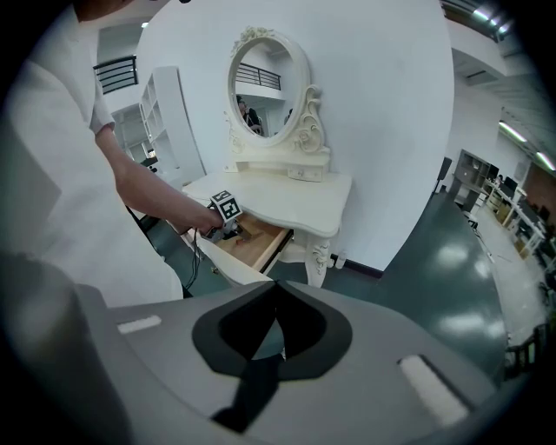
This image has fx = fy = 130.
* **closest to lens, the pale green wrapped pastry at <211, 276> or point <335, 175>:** pale green wrapped pastry not visible
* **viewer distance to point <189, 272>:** 1140mm
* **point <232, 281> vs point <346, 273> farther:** point <346, 273>
